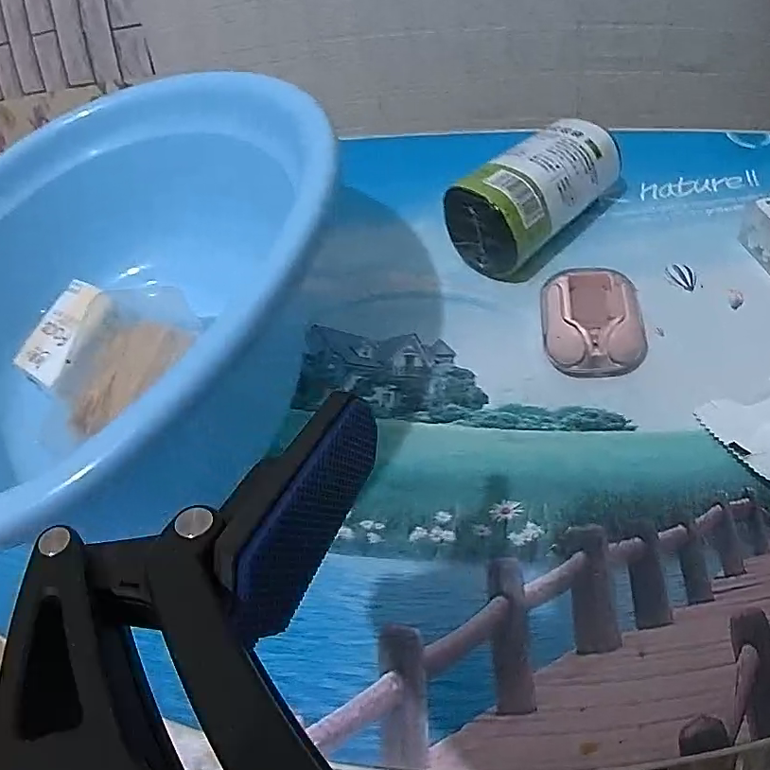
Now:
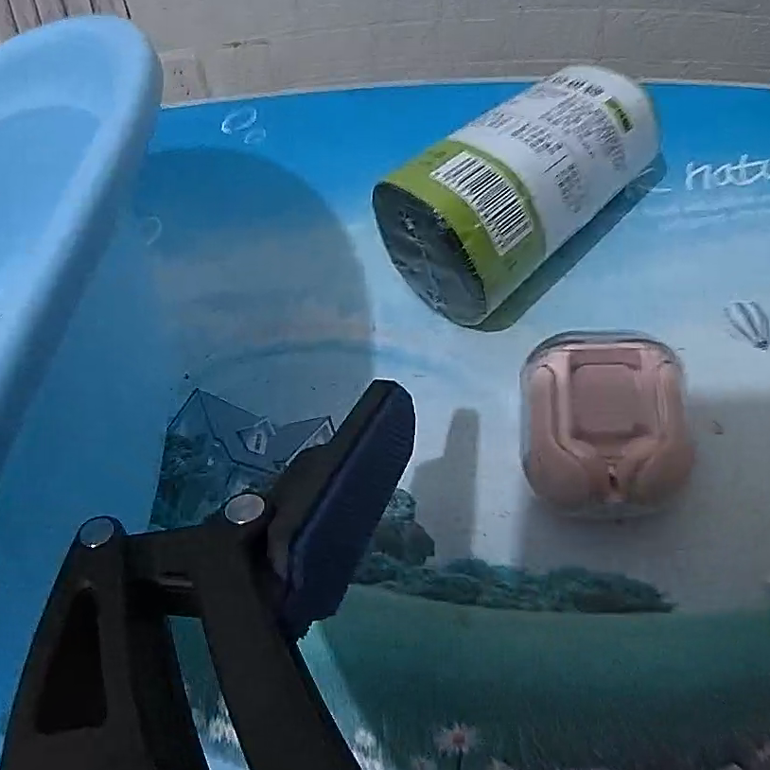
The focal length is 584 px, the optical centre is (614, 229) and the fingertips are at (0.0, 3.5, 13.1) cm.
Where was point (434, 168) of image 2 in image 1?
[485, 178]
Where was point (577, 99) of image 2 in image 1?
[567, 139]
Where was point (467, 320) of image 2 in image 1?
[502, 274]
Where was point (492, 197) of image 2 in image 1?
[521, 194]
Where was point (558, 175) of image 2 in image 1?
[558, 183]
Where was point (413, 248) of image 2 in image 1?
[471, 227]
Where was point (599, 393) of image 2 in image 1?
[586, 298]
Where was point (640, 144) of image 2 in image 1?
[607, 169]
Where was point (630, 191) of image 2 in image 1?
[601, 201]
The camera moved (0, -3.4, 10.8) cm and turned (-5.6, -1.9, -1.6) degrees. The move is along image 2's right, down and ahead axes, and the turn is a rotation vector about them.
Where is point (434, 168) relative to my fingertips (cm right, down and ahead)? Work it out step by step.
Match in image 1: (485, 178)
Lens distortion: small
Corrected for the turn = (485, 178) rotated by (5.6, 1.9, 1.6) degrees = (506, 117)
Disparity in x = 506 − 434 = 72 px
Pixels from centre = 506 − 614 = -108 px
Depth = (focal length × move right − pixels from centre × move ahead) ÷ disparity = (584 × 0 − (-108) × 10.8) ÷ 72 = (0 − (-1166.4)) ÷ 72 = 1166.4 ÷ 72 = 16.2 cm
Right of the camera ≈ -5.2 cm
Down from the camera ≈ -1.7 cm
From the fingertips = (right, down, depth) − fingertips = (-5.2, -1.7, 16.2) − (0.0, 3.5, 13.1) = (-5.2, -5.2, 3.1) cm
If I closed now, would that point be between the fingertips? no
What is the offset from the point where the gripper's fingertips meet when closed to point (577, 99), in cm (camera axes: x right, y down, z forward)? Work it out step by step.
Match in image 1: (567, 139)
Lens distortion: small
Corrected for the turn = (567, 139) rotated by (5.6, 1.9, 1.6) degrees = (589, 79)
Disparity in y = 79 − 99 = -20 px
Pixels from centre = 79 − 229 = -150 px
Depth = (focal length × move down − pixels from centre × move ahead) ÷ disparity = (584 × (-3.4) − (-150) × 10.8) ÷ (-20) = (-1985.6 − (-1620)) ÷ (-20) = -365.6 ÷ (-20) = 18.3 cm
Right of the camera = (x − centre x) × depth ÷ focal length = (577 − 614) × 18.3 ÷ 584 = -1.2 cm
Down from the camera = (y − centre y) × depth ÷ focal length = (99 − 229) × 18.3 ÷ 584 = -4.1 cm
From the fingertips = (right, down, depth) − fingertips = (-1.2, -4.1, 18.3) − (0.0, 3.5, 13.1) = (-1.2, -7.6, 5.2) cm
If I closed now, would that point be between the fingertips? no
